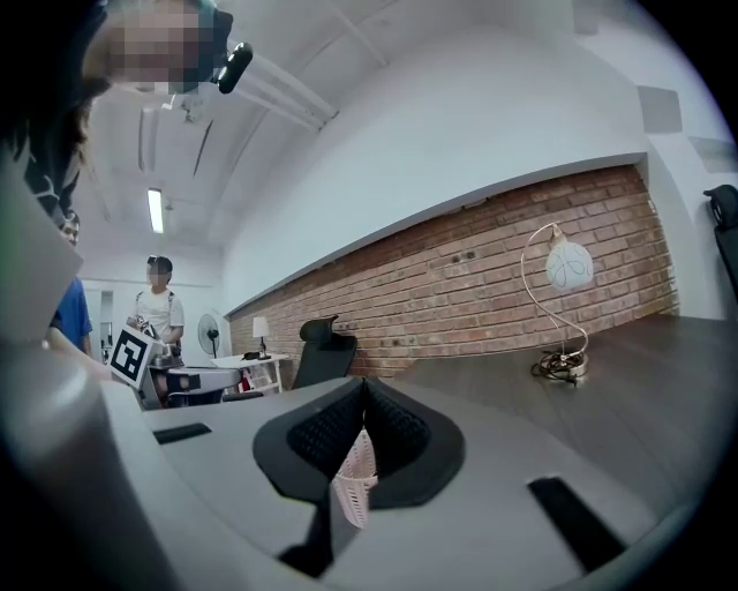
[request] how far away is pixel (329,371) from the camera in this shot
[reply] 92.0 cm
[request] How far back from the lens is pixel (482,391)?
[reply] 37.8 cm
[request] Would you say pixel (516,338) or pixel (293,184) is farther from the camera?
[reply] pixel (293,184)
[request] Please identify which of pixel (325,204) and pixel (376,193) is nearest the camera.
[reply] pixel (376,193)
